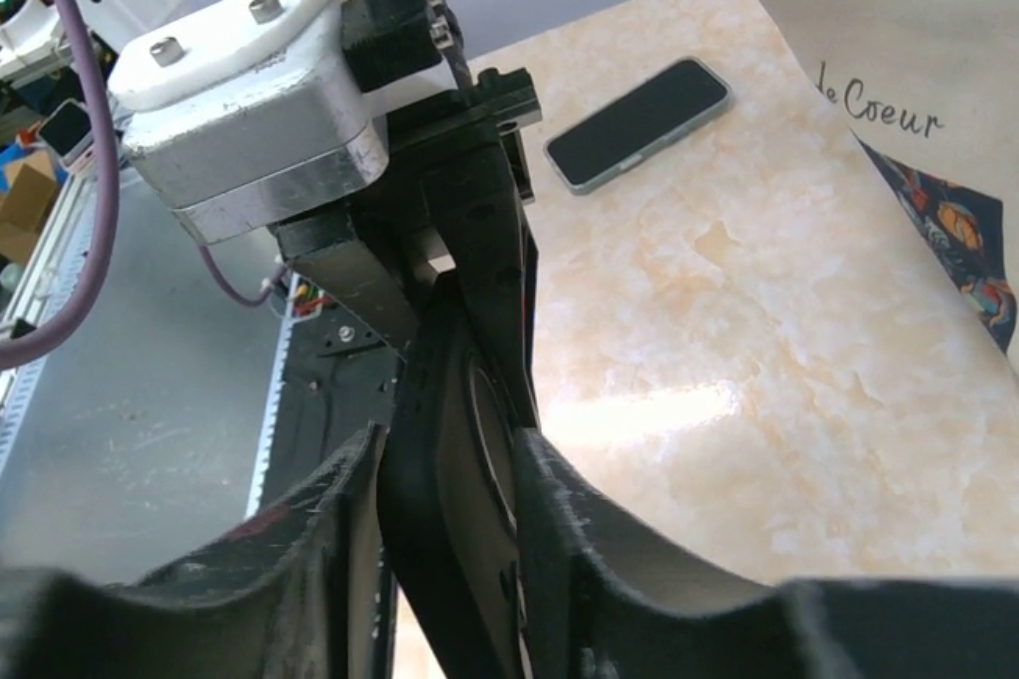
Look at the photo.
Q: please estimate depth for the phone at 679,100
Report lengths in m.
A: I'd estimate 0.562 m.
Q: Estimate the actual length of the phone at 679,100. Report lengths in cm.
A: It's about 15.0 cm long.
